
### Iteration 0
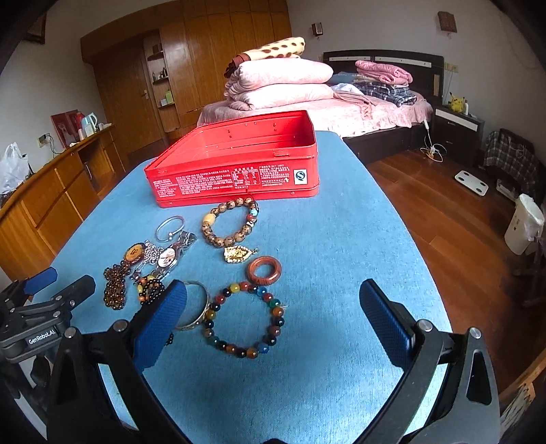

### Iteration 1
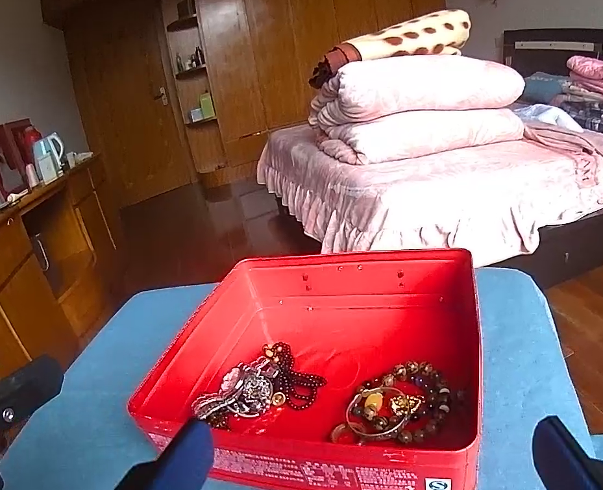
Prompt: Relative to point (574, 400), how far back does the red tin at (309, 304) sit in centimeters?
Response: approx. 19.6 cm

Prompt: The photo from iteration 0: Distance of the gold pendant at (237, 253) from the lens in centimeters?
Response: approx. 19.3 cm

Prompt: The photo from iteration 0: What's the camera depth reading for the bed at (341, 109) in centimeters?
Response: approx. 104.9 cm

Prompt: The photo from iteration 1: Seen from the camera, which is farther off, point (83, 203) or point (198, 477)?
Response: point (83, 203)

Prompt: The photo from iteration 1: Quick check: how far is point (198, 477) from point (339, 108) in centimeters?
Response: approx. 119.1 cm

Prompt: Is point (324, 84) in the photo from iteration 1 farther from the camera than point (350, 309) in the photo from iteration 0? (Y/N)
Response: Y

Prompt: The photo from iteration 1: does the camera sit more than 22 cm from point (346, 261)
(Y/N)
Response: Y

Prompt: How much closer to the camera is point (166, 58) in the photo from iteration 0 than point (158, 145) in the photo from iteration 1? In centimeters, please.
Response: 153.7 cm

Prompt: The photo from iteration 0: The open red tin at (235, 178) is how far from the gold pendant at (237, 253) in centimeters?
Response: approx. 10.1 cm

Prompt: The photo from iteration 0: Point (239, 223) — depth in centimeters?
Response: approx. 23.5 cm

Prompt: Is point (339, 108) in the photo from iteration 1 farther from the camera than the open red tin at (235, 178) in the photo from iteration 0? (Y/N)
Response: Y

